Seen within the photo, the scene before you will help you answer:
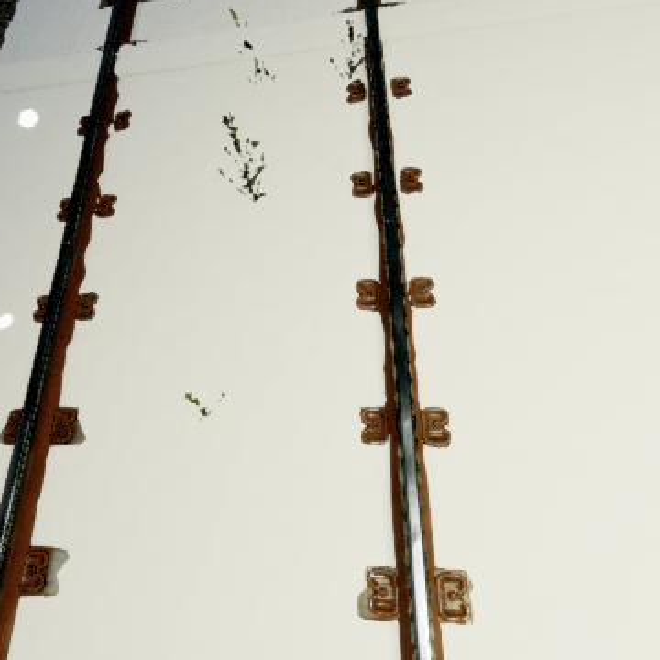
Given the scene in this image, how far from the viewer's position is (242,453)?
3179 millimetres

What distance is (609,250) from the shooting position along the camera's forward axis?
11.6 feet

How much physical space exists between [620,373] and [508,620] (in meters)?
1.32

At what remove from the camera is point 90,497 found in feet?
10.3

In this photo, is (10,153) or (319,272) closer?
(319,272)

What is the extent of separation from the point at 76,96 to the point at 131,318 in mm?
2175

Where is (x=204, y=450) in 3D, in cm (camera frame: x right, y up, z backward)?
(-70, -65, -320)

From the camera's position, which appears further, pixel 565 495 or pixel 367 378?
pixel 367 378

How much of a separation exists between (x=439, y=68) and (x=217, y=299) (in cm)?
228

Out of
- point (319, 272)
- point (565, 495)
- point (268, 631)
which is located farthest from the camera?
point (319, 272)

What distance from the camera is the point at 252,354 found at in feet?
11.2

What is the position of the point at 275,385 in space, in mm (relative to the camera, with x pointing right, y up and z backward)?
(-324, -304, -3325)

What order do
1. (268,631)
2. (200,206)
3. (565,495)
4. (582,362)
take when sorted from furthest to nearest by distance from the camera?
(200,206) > (582,362) > (565,495) > (268,631)

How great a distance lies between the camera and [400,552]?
2.94 m

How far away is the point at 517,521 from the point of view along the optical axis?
3.00 m

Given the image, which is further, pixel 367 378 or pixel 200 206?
pixel 200 206

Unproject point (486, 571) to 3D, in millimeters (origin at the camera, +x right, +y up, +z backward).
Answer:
(681, -1084, -2923)

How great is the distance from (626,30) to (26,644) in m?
5.18

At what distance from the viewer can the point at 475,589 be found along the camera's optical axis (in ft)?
9.50

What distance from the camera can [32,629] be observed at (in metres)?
2.89

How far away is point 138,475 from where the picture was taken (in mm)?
3163

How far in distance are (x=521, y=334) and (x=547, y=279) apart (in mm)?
375

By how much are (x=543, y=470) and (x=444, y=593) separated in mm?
753
